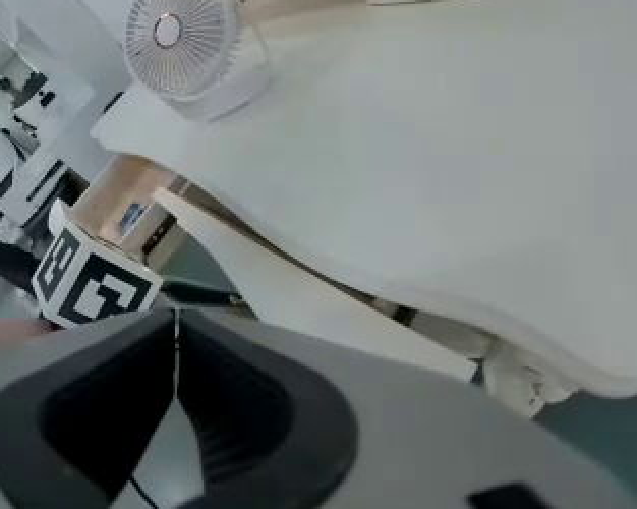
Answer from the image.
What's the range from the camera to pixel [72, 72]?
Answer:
about 0.892 metres
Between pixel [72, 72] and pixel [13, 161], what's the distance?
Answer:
about 1.758 metres
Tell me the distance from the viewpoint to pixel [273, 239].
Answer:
about 0.247 metres
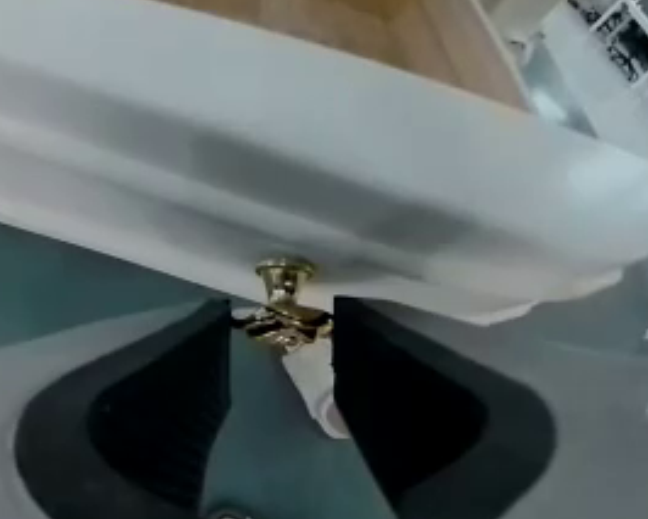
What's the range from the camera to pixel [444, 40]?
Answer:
about 0.216 metres
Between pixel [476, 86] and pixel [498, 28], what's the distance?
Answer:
about 0.159 metres
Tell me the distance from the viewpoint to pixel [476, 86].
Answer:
about 0.196 metres
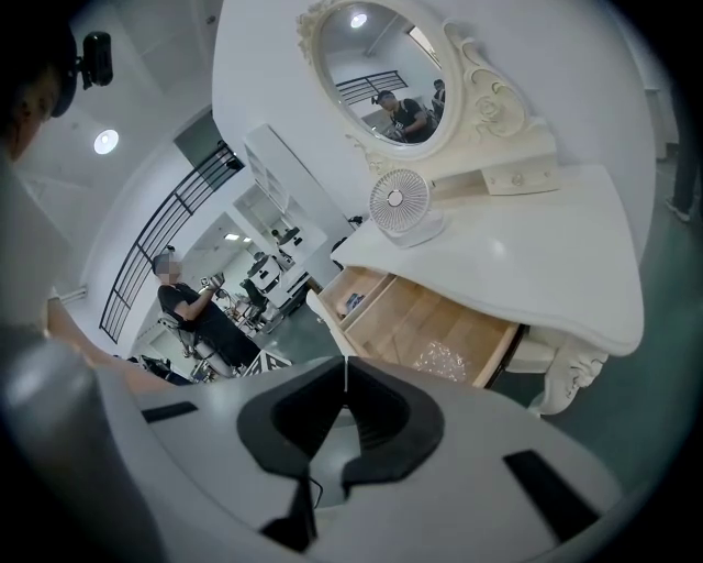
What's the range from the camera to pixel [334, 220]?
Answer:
about 1.458 metres
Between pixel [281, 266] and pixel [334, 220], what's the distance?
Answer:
about 2.177 metres
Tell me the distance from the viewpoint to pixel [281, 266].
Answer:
about 3.215 metres
